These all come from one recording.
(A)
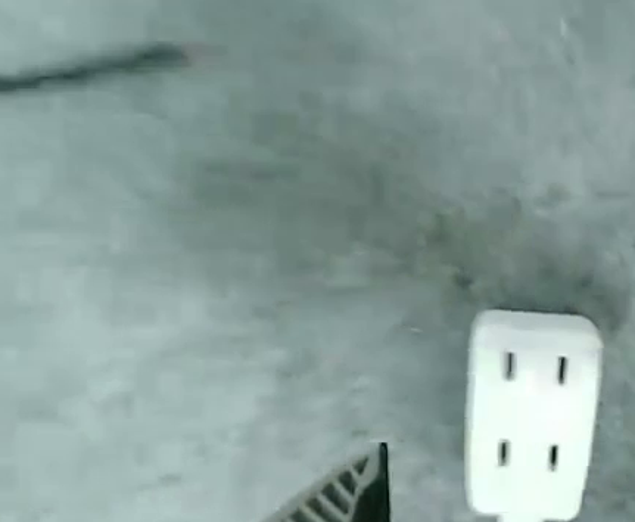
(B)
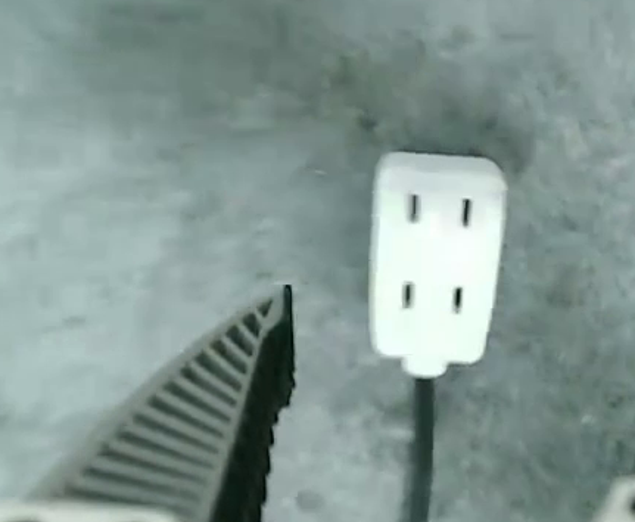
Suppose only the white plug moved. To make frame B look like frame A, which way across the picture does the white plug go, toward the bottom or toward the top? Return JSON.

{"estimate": "toward the bottom"}

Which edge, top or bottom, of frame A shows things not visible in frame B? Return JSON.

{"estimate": "top"}

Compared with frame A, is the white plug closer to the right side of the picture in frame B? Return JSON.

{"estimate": "no"}

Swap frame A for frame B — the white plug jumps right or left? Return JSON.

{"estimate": "left"}

